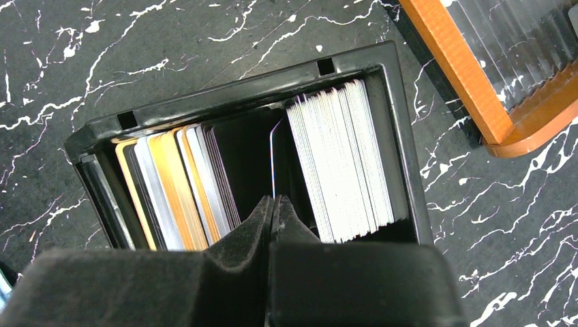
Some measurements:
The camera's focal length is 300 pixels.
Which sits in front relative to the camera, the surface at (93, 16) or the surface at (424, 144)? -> The surface at (93, 16).
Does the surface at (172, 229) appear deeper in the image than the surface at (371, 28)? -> Nope.
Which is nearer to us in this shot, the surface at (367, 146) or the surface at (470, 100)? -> The surface at (367, 146).
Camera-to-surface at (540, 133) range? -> Roughly 7.6 inches.
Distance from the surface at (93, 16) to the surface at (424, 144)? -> Roughly 9.6 inches.
